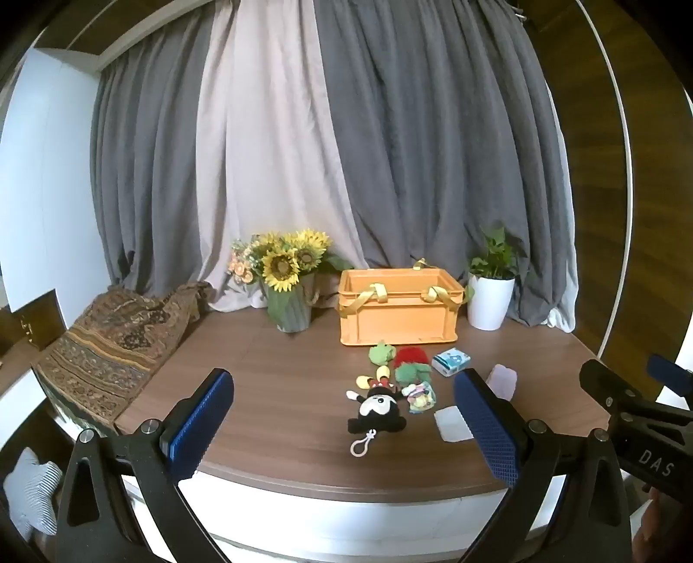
Prompt: Camera-to-point at 451,203 range (meters)? Reply in plain English.
Response: The depth of the point at 451,203 is 0.659 m.

Prompt: Locate a black mouse plush with one point. It may not be in the frame, in which case answer 'N/A'.
Response: 378,408

Prompt: Work out which of the lilac cloth and the point at 477,132 is closer to the camera. Reply in plain English. It may not be in the frame, in which case answer 'N/A'.
Response: Weighing the lilac cloth against the point at 477,132 for camera distance, the nearer is the lilac cloth.

Prompt: What's the range from the camera to the orange crate (meters)? Reply in plain English. It may not be in the frame, in which case answer 'N/A'.
Response: The camera sees the orange crate at a depth of 0.597 m.

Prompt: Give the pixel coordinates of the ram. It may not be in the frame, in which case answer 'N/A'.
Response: N/A

Prompt: Find a tissue pack and give the pixel. It may not be in the frame, in which case answer 'N/A'.
Response: 453,362

